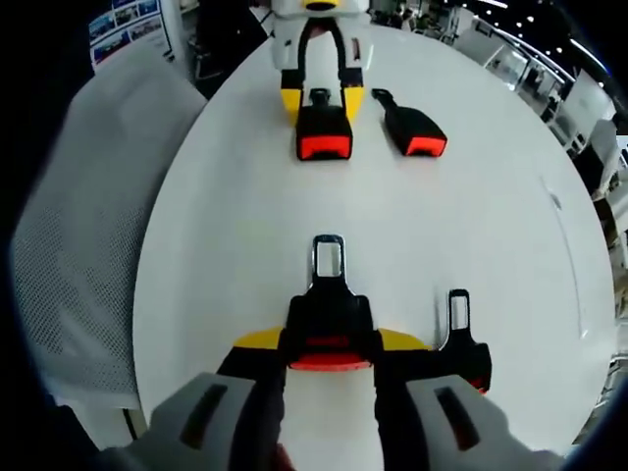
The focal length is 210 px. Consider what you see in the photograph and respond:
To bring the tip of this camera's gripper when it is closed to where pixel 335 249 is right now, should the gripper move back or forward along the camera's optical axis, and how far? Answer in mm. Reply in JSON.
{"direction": "forward", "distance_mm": 24}

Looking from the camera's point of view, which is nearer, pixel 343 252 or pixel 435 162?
pixel 343 252

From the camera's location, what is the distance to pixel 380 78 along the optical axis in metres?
0.276

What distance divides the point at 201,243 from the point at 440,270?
0.634 feet

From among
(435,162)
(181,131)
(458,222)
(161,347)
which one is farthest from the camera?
(181,131)

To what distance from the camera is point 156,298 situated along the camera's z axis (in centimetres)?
13.3

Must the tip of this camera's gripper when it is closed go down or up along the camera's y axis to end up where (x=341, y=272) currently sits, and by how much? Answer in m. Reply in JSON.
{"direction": "up", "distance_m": 0.040}

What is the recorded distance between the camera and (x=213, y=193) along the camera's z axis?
0.569 feet

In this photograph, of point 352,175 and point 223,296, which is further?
point 352,175

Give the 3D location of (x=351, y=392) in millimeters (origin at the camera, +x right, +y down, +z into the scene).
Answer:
(20, 100, 109)

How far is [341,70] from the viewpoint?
0.152 metres

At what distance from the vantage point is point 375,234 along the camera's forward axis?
0.507 feet

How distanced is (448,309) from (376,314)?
0.052m

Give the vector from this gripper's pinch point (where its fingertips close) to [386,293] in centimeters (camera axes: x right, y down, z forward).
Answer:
(4.1, -2.5, 1.1)

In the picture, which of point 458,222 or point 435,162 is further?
point 435,162

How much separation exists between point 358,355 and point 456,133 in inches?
11.47

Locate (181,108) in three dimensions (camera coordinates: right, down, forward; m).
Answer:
(-0.216, -0.204, 0.216)

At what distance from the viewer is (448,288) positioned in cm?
13.5

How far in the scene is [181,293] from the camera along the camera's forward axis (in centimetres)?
13.6

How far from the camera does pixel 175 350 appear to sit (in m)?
0.116

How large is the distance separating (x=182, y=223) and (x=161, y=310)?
0.269 ft

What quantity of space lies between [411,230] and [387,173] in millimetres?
60

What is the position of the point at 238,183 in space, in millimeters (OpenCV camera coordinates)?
(-76, -53, 177)

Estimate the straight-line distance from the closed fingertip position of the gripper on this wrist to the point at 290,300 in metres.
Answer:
0.033

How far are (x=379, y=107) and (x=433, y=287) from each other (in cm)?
23.2

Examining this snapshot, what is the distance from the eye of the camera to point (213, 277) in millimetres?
142

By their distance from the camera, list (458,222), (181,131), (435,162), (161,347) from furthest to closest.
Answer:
(181,131) → (435,162) → (458,222) → (161,347)
